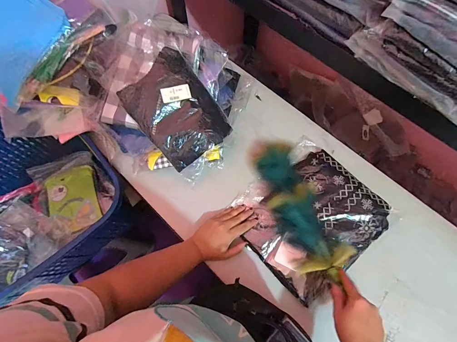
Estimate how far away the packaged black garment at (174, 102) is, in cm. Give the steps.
Edge pixels: (158, 53), (222, 142)
Physical span ≈ 24.0 cm
Apparent span = √((222 - 158)² + (142 - 53)²) = 110 px
Focal length ≈ 250 px
Distance = focal length · physical span / apparent span = 250 · 24.0 / 110 = 54.5 cm
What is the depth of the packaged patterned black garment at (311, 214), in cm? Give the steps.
Edge pixels: (250, 153), (366, 250)
Physical span ≈ 33.5 cm
Apparent span = √((366 - 250)² + (250 - 153)²) = 151 px
Distance = focal length · physical span / apparent span = 250 · 33.5 / 151 = 55.5 cm
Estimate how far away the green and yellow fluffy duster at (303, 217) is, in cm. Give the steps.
Edge pixels: (254, 143), (341, 286)
Physical span ≈ 37.2 cm
Apparent span = √((341 - 254)² + (286 - 143)²) = 167 px
Distance = focal length · physical span / apparent span = 250 · 37.2 / 167 = 55.7 cm
